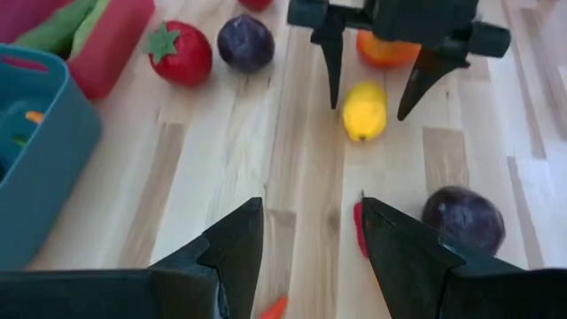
Lateral offset direction of the tomato at (388, 50) relative to the TCP: left or right?
[A] right [B] left
A

I'm the arm. In my wrist camera, how far is the tomato at (388, 50) above or below where I'm pointing?
[A] down by 6.4cm [B] up by 6.4cm
B

remaining gripper advance to the tomato at (388, 50)?
[A] 24.2cm [B] 34.7cm [C] 49.8cm
A

